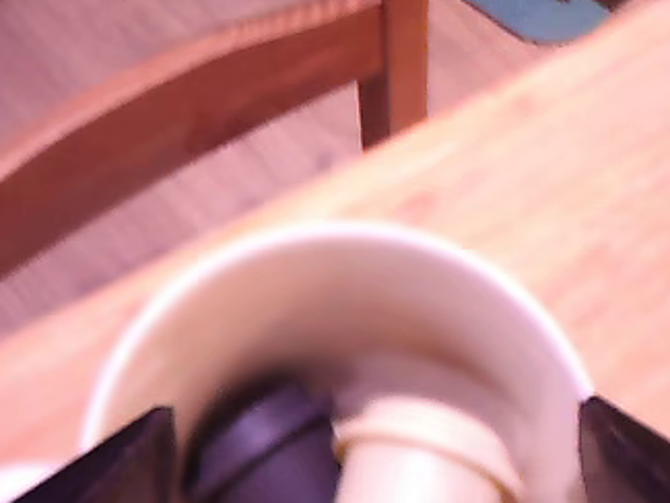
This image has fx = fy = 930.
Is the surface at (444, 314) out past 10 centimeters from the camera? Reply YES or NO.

YES

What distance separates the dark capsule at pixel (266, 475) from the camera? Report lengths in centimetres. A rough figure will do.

around 18 centimeters

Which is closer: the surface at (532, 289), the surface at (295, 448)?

the surface at (295, 448)

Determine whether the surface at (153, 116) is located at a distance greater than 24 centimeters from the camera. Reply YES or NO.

YES

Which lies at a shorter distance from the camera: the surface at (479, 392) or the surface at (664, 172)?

the surface at (479, 392)

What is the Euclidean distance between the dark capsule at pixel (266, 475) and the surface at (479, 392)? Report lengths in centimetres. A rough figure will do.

around 4 centimeters

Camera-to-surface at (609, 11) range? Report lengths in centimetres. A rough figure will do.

around 126 centimeters

